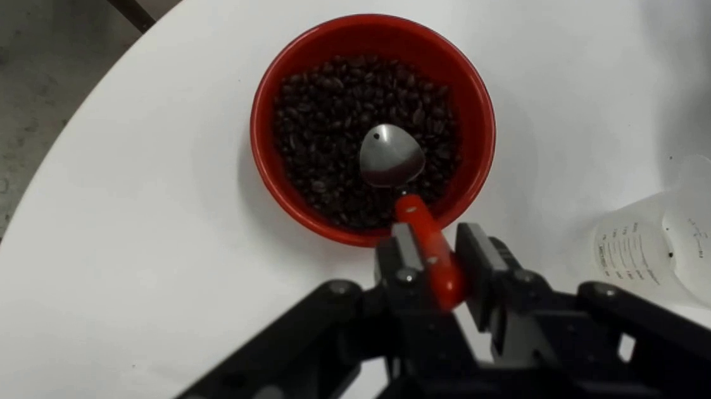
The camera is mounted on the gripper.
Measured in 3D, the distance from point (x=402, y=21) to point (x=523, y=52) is 12.1 centimeters.
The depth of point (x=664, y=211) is 28.2 centimeters.
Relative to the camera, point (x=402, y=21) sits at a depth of 32.7 centimeters.
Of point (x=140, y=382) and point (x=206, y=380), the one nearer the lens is point (x=206, y=380).
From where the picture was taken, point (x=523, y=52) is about 38.6 centimeters away.
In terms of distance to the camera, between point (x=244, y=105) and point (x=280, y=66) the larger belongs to point (x=244, y=105).
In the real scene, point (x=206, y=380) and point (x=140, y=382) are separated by 27.6 centimeters, point to point.
